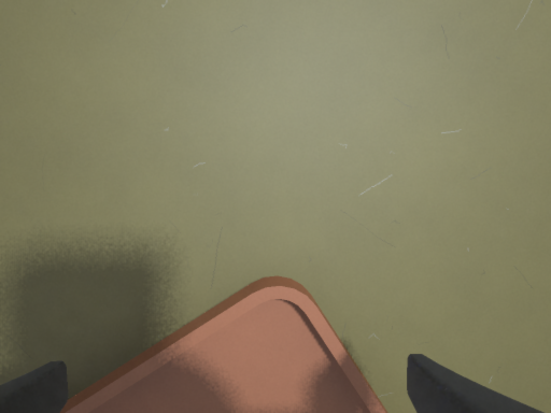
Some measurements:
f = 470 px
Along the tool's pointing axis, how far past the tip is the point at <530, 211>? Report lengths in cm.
approximately 6.5 centimeters
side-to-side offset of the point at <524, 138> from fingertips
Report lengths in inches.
4.5 inches right
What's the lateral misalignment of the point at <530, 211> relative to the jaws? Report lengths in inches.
4.7 inches right
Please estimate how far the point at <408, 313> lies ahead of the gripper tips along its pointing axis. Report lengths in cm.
approximately 6.3 centimeters
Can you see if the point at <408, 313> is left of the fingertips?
no
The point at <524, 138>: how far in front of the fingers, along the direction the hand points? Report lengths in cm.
approximately 6.5 centimeters
